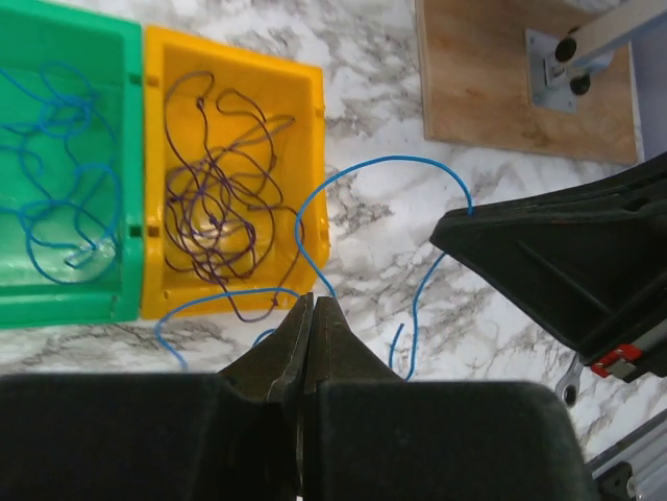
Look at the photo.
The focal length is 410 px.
Query: How much depth separates the spot at (x=206, y=449) from the green bin @ (x=114, y=43)? No need to be exact.
Result: 21 centimeters
Query: Please compare the yellow bin @ (x=303, y=77) and the spot at (x=371, y=37) and say which is nearer to the camera.
Result: The yellow bin @ (x=303, y=77)
Query: How far from the green bin @ (x=114, y=43) is the yellow bin @ (x=303, y=77)? No need to be exact.
Result: 12 centimeters
